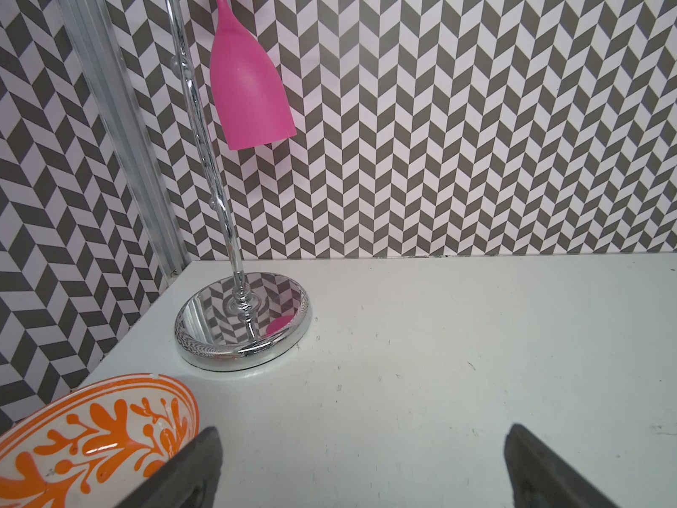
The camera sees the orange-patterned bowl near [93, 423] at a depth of 20.5 cm.
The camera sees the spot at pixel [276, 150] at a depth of 42.9 cm.
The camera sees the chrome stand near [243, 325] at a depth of 31.1 cm.
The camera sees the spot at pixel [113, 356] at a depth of 30.8 cm.
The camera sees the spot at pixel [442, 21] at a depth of 35.8 cm.
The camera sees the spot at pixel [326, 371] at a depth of 27.7 cm.
